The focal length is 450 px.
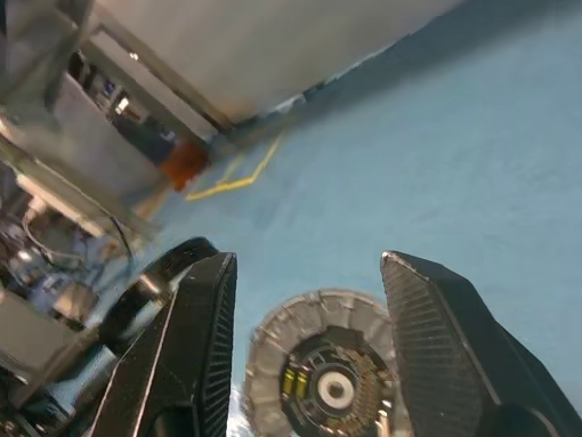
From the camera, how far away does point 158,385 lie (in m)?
0.061

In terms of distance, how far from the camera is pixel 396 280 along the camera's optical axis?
0.097 meters

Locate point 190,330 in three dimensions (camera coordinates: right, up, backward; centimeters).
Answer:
(-1.6, -1.7, -6.8)

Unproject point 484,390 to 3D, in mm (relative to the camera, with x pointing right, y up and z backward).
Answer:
(26, -23, -62)

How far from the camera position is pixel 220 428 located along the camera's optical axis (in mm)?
74

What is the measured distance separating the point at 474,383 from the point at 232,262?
0.164 feet

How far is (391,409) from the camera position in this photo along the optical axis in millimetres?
141

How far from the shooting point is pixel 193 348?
0.066 m

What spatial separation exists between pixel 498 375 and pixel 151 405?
1.85 inches

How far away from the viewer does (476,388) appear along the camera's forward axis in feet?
0.208

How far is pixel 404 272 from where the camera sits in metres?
0.091

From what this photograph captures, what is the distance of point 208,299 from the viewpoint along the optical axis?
2.92 inches

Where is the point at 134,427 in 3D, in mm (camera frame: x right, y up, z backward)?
(-20, -27, -57)

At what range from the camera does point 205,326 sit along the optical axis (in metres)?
0.069
